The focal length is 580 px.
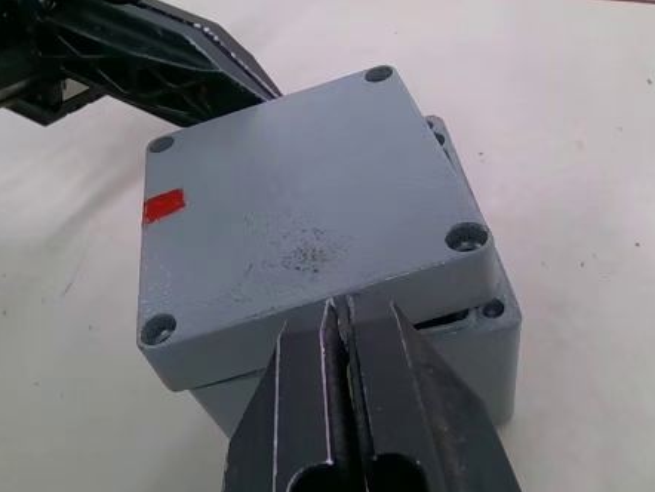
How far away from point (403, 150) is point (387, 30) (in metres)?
0.17

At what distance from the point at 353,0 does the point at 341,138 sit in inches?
7.87

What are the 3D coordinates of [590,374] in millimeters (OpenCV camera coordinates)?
(65, 32, 143)

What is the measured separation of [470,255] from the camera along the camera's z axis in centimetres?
10.5

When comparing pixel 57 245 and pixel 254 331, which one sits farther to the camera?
pixel 57 245

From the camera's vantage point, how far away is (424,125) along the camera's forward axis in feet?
0.43

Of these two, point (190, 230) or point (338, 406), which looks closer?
point (338, 406)

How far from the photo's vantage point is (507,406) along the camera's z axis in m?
0.13

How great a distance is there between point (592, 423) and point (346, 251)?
0.07 m

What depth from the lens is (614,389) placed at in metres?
0.14

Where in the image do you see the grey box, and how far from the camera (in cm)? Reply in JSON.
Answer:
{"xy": [480, 357], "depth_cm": 11.5}

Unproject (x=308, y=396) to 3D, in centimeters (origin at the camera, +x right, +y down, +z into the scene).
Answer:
(-0.2, 1.9, 7.0)

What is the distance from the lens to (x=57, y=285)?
184 mm

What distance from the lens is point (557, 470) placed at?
127mm

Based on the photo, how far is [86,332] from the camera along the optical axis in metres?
0.17

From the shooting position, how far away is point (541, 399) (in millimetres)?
139

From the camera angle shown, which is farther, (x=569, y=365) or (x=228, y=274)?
(x=569, y=365)

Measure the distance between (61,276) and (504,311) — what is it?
0.469 ft
